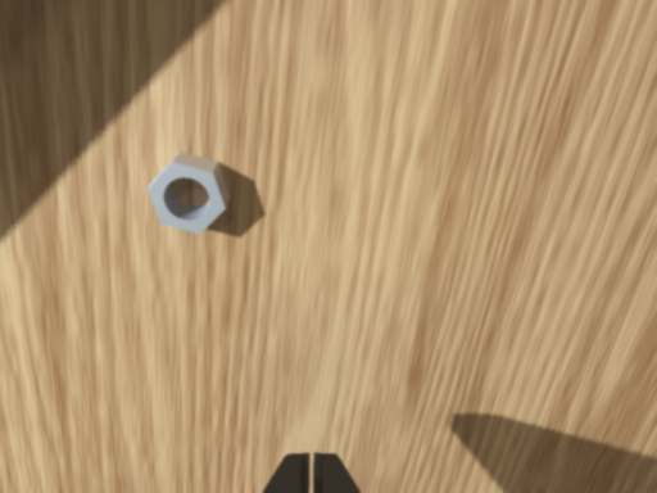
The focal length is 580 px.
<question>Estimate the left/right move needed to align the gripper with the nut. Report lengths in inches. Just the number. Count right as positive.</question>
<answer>-1.0</answer>
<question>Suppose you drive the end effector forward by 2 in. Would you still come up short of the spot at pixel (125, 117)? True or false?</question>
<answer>false</answer>
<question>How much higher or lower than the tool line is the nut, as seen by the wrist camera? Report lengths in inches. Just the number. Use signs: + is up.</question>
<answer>1.2</answer>
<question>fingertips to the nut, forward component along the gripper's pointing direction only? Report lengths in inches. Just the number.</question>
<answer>1.3</answer>
